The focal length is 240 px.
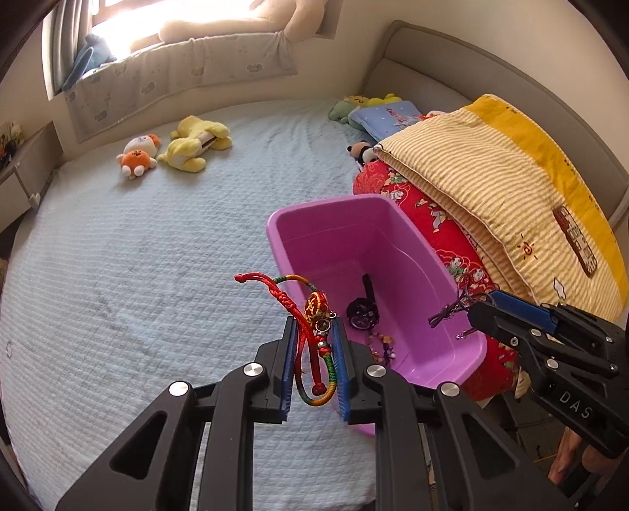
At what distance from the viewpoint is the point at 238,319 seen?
45.1 cm

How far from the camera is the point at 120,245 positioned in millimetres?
488

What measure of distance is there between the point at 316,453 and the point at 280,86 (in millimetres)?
1456

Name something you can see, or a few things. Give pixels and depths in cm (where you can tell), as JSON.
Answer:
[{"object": "light blue quilted bed", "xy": [136, 256], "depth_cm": 48.2}, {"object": "purple bin", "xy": [334, 220], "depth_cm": 45.2}, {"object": "small ring", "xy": [9, 349]}]

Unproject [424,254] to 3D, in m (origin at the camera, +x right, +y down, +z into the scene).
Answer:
(0.194, -0.002, 0.399)

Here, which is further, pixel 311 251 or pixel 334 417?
pixel 311 251

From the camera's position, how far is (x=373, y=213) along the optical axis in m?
0.470

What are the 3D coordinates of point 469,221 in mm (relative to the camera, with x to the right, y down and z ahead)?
(277, -63, 366)

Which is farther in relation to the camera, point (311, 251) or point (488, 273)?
point (311, 251)

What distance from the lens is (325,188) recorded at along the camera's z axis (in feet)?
2.367

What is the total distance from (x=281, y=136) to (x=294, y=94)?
489 millimetres

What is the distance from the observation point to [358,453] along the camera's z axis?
32.7 centimetres

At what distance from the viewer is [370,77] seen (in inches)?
44.64

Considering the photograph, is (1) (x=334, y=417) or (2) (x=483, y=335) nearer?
(2) (x=483, y=335)

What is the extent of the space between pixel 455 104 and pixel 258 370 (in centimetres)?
119.7

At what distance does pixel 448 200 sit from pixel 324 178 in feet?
1.436

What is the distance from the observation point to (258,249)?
55.6cm

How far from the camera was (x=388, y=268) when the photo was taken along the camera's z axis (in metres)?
0.494
